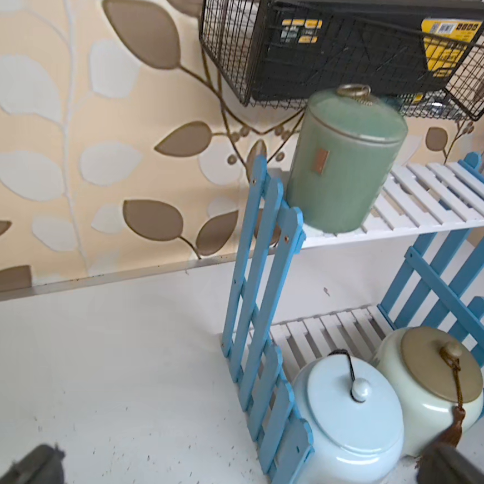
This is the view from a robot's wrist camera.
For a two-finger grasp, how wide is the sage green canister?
About 2.9 inches

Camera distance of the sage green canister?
About 10.4 inches

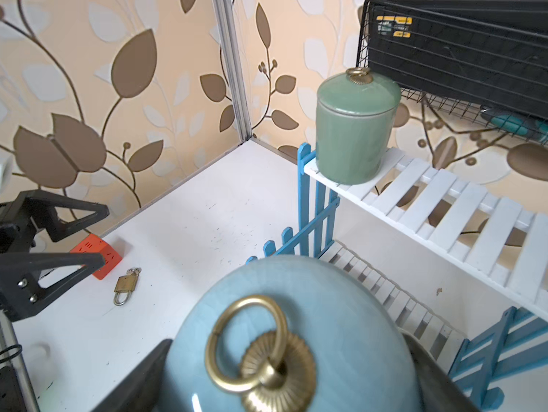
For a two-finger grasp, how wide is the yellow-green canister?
About 2.9 inches

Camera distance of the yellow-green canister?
About 8.7 inches

